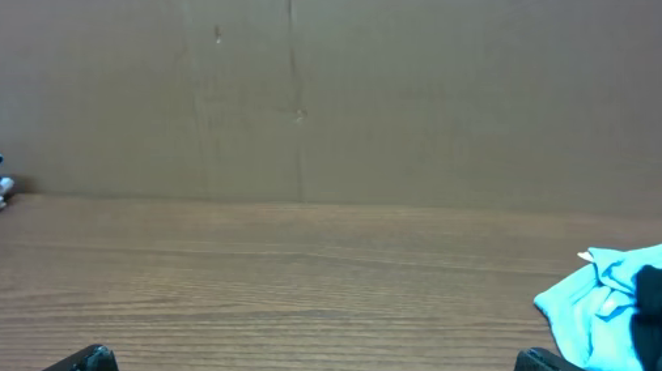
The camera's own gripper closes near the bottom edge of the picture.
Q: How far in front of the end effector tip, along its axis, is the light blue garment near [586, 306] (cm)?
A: 25.4
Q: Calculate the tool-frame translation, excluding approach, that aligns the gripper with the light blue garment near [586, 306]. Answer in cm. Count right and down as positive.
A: 25.5, 17.2
